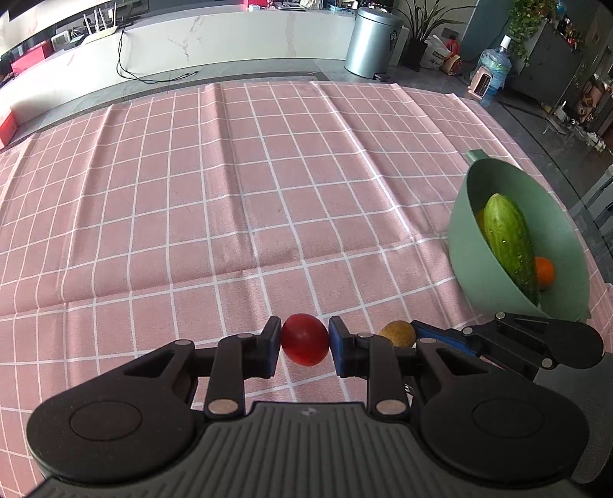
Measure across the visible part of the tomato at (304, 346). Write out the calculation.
Physical span: about 2.7 cm
Edges: (304, 313), (304, 366)
Span in the image = 366 - 313 = 53 px
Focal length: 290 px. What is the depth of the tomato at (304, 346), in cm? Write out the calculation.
Depth = focal length * physical span / span in the image = 290 * 2.7 / 53 = 14.8 cm
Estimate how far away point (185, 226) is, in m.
0.245
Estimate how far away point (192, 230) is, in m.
0.244
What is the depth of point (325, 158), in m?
0.318
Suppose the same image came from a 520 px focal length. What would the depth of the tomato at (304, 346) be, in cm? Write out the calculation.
Depth = focal length * physical span / span in the image = 520 * 2.7 / 53 = 26.5 cm
